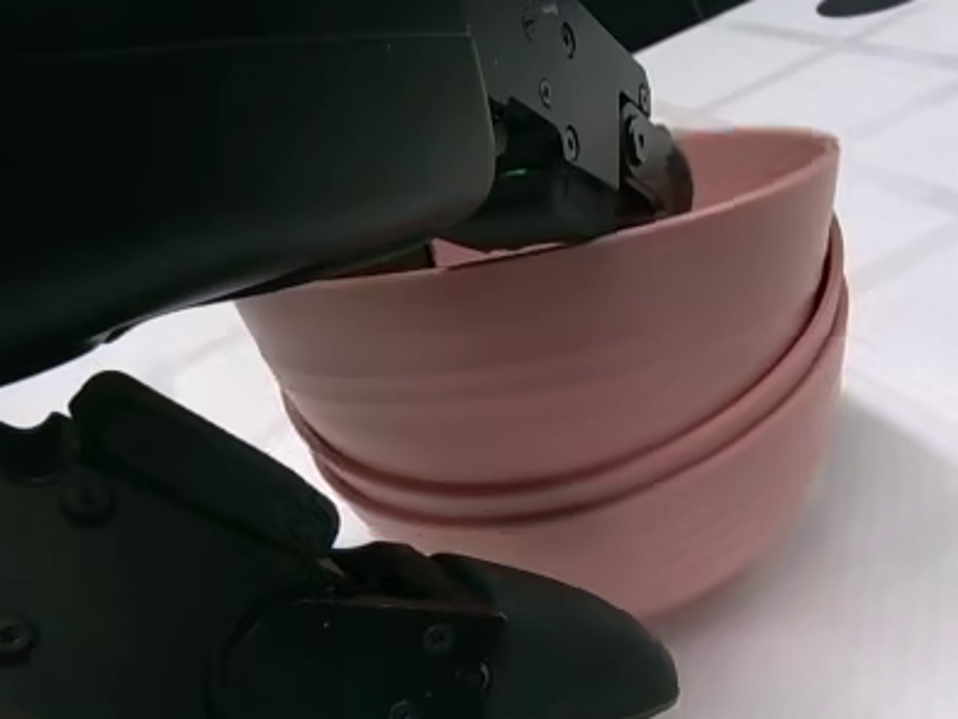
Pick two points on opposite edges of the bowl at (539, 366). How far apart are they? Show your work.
Actual span: about 9.9 cm
Edge pixels: (309, 426), (828, 233)
Span in pixels = sqrt((828 - 309)^2 + (426 - 233)^2) = 554 px
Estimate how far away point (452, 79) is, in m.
0.094
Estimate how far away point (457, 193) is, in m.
0.095
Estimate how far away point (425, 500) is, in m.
0.168
